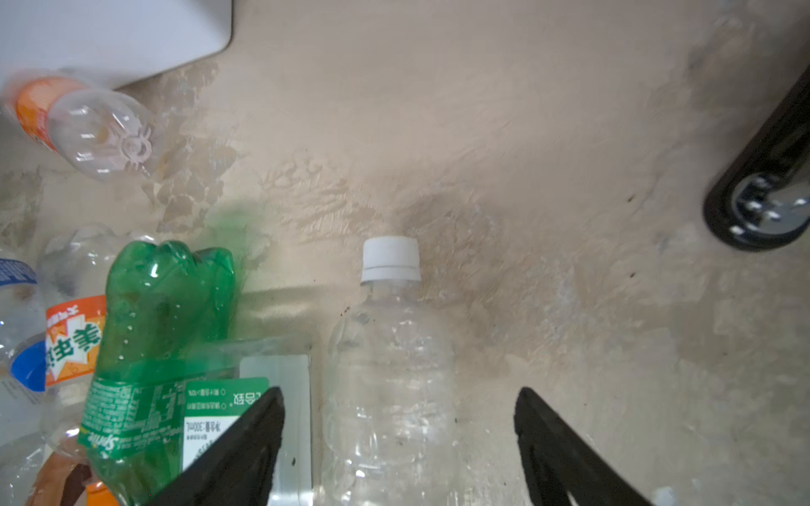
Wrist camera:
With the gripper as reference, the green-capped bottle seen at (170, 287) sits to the left.
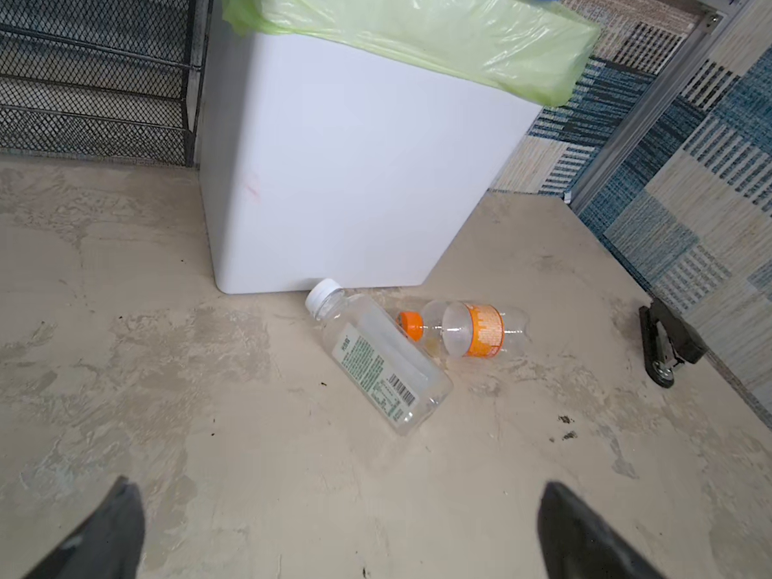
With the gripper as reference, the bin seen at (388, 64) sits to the right.
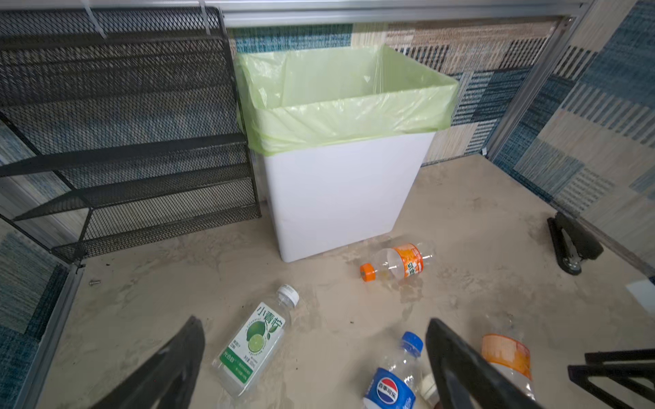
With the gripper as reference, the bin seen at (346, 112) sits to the right.
